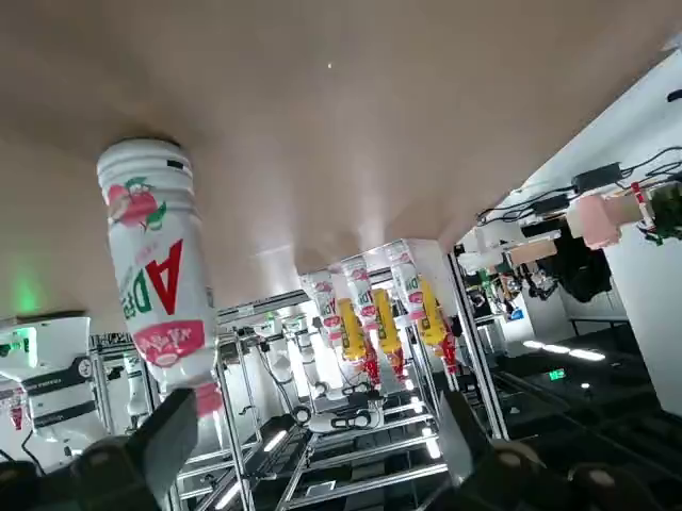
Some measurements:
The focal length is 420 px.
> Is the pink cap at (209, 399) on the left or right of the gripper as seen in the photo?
left
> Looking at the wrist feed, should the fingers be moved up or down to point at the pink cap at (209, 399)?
down
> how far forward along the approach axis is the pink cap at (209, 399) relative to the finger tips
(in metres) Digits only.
0.122
